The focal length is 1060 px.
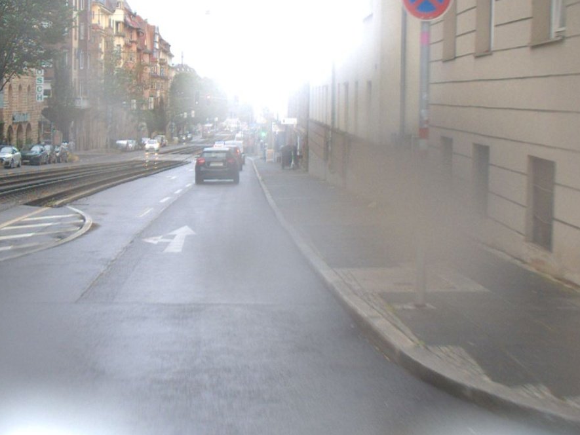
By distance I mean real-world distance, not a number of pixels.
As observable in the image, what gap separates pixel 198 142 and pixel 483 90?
2845 cm

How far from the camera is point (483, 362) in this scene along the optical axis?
6.74 metres

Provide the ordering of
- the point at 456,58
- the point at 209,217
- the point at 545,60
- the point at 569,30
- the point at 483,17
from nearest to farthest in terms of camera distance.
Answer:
the point at 569,30 → the point at 545,60 → the point at 483,17 → the point at 456,58 → the point at 209,217

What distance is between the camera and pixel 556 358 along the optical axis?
6931mm

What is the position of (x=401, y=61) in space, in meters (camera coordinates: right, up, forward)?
(2.46, 3.31, 23.76)

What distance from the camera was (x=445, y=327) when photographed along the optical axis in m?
7.96

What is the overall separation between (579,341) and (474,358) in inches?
37.1

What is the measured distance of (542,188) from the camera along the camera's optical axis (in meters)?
12.1

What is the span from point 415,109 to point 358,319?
15.6 metres

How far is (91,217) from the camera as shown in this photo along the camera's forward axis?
20129 mm

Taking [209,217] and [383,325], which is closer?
[383,325]

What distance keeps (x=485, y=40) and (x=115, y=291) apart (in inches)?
281

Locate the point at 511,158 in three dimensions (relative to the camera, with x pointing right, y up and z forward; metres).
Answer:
(2.66, 0.70, 13.14)

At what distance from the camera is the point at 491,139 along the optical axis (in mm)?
14133

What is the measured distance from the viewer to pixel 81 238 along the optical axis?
15.9 m

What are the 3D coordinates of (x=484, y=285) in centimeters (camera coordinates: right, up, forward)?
(174, -57, 990)

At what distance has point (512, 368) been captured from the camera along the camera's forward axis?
663 centimetres

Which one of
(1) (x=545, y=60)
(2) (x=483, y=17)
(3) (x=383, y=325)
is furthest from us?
(2) (x=483, y=17)

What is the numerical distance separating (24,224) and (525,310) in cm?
1166

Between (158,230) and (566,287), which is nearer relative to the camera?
(566,287)

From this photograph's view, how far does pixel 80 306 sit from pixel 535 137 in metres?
5.54

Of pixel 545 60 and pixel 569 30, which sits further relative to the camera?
pixel 545 60

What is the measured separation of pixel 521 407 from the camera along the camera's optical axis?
19.9ft
